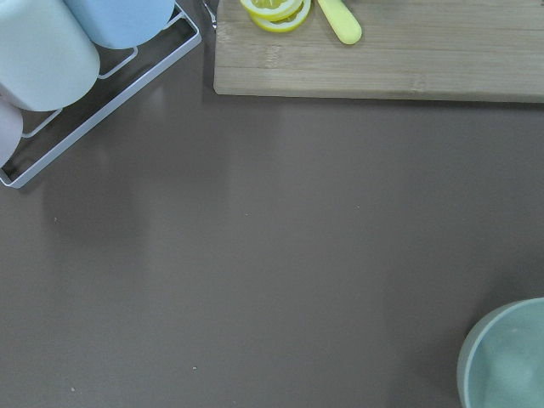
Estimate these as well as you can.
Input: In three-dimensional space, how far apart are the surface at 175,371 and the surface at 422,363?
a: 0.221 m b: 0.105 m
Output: a
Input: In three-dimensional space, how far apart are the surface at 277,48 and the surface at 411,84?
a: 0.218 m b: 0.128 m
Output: b
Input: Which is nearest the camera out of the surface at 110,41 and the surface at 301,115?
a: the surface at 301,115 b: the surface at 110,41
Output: b
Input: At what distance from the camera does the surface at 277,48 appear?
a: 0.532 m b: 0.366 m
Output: b
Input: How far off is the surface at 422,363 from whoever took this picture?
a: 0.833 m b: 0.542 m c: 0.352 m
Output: c
